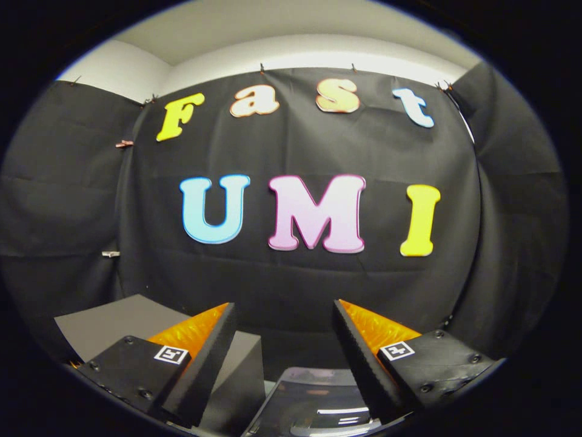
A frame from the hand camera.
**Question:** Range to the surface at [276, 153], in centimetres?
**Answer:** 73.9 cm.

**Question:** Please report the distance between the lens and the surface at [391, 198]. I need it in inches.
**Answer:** 26.6 in.

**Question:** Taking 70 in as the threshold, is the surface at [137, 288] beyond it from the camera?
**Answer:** No.

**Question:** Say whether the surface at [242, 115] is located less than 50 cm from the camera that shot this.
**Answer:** No.

